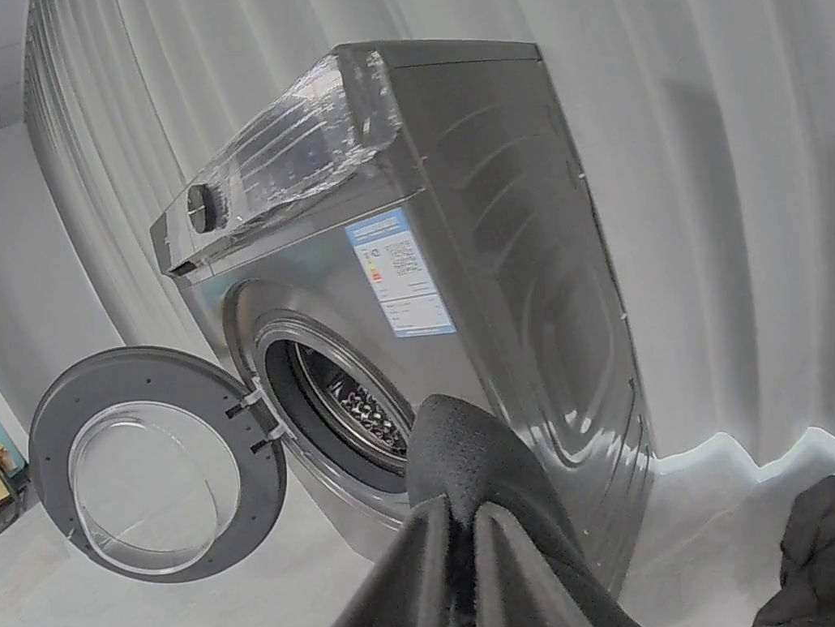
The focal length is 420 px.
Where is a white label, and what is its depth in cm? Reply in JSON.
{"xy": [387, 246], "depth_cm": 33.4}
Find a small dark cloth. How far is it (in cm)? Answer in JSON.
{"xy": [468, 459], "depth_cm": 9.9}
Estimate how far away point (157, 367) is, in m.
0.582
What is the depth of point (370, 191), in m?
0.315
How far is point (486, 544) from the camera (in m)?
0.071
